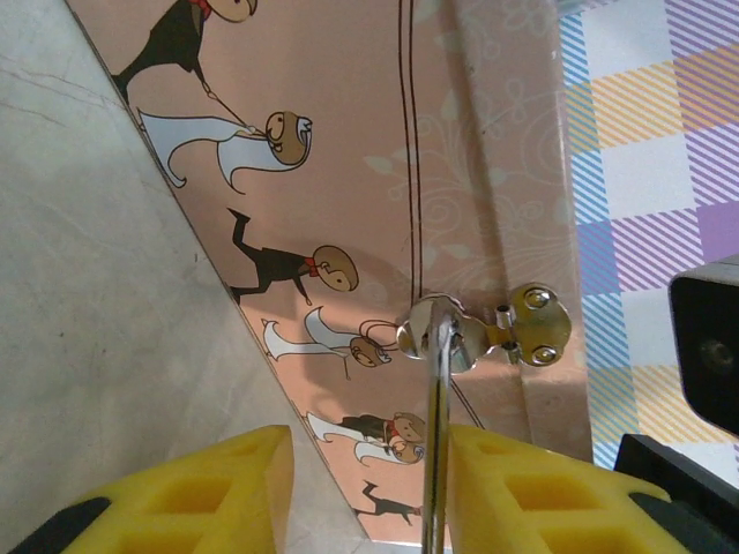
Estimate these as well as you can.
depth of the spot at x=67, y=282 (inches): 3
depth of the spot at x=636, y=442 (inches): 6
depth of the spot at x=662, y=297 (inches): 21
